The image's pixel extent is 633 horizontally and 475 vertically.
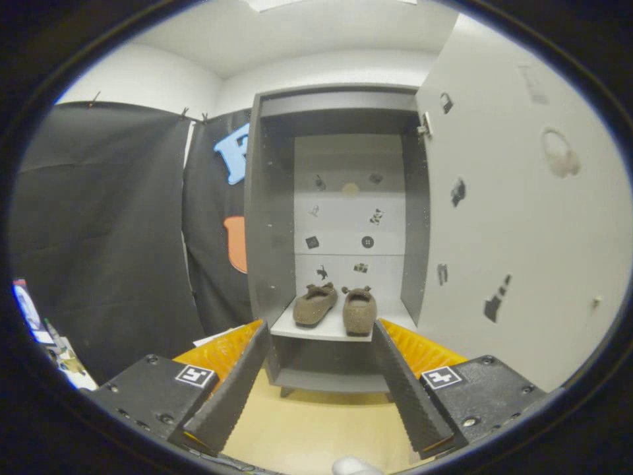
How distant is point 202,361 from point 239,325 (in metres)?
1.05

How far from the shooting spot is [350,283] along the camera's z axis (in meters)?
0.65

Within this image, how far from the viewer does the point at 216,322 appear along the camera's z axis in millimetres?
996

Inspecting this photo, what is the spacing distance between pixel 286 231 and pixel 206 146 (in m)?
0.94

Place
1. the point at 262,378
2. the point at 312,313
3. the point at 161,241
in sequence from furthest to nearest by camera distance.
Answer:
the point at 161,241 > the point at 262,378 > the point at 312,313

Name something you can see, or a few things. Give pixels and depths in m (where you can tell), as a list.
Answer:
- grey shoe cabinet (270, 218): 0.498 m
- light wooden floor (312, 429)

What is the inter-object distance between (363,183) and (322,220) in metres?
0.18

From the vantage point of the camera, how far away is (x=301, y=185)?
0.66 m

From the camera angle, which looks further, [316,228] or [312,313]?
[316,228]

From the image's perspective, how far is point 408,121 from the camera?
426mm

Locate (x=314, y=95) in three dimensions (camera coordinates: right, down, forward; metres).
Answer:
(-0.005, -0.369, 0.375)

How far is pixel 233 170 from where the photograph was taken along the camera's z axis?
1.01 meters

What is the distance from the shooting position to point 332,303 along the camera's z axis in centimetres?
53.9

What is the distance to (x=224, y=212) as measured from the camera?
1004 millimetres

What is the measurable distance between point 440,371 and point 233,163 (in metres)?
1.20

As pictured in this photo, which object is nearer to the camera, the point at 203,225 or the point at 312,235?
the point at 312,235

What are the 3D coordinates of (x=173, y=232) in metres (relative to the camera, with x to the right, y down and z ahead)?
(-0.762, -0.032, 0.940)

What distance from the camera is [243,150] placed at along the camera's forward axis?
3.303 feet
